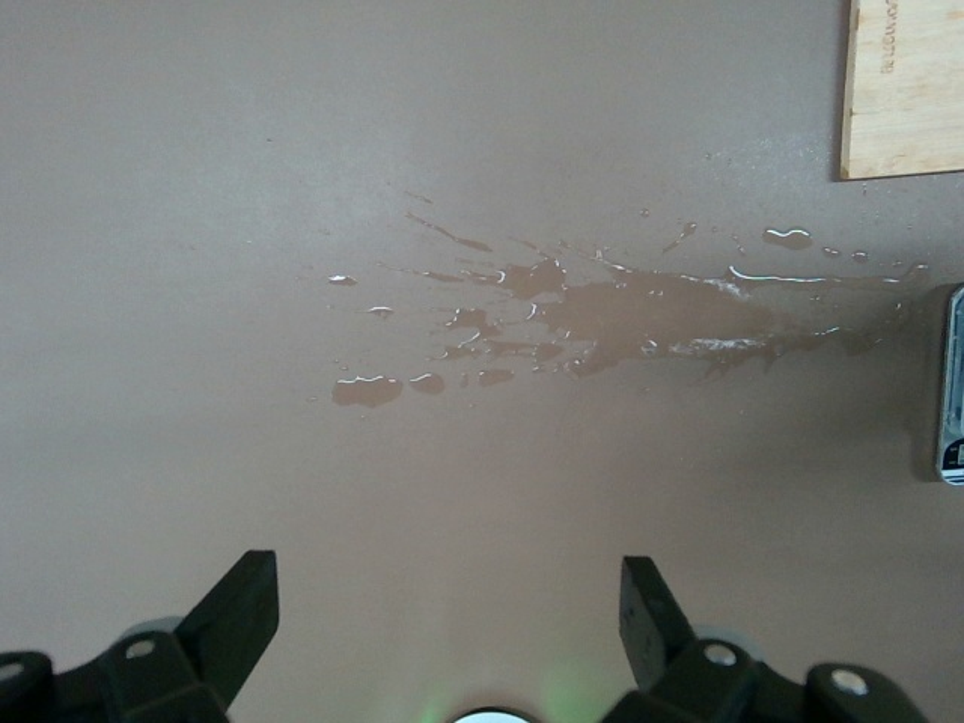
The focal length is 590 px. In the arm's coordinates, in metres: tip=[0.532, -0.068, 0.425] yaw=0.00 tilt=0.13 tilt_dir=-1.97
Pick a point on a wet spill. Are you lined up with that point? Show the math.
Wet spill: at (603, 317)
Where the gripper would land: (498, 341)
Offset right in the picture ≈ 0.104 m
Offset up in the picture ≈ 0.023 m
Picture right, in the arm's axes = (cos(yaw), sin(yaw)) = (cos(0.00), sin(0.00)) = (1.000, 0.000)
Picture up, in the arm's axes = (-sin(yaw), cos(yaw)) = (0.000, 1.000)
Move = offset right × picture right + offset up × picture up = 0.104 × (1.000, 0.000) + 0.023 × (0.000, 1.000) = (0.104, 0.023) m
New position = tip + move = (0.532, -0.068) + (0.104, 0.023) = (0.636, -0.045) m
Distance to move = √(0.104² + 0.023²) = 0.107 m
Lined up (within 0.02 m)? 0.107 ≥ 0.02, so no
